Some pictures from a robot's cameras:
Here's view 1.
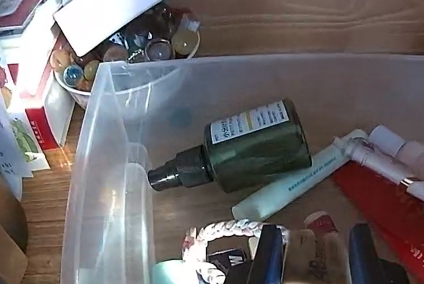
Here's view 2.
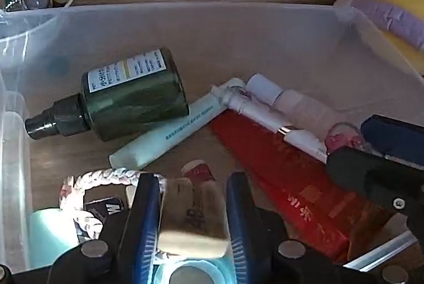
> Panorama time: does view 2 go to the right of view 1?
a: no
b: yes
b
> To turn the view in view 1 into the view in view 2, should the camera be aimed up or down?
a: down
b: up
a
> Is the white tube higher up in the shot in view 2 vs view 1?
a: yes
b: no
a
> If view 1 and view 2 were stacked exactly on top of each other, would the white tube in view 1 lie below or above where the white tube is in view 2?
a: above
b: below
b
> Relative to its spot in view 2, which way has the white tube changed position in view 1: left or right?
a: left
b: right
b
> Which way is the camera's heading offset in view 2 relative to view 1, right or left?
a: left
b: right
b
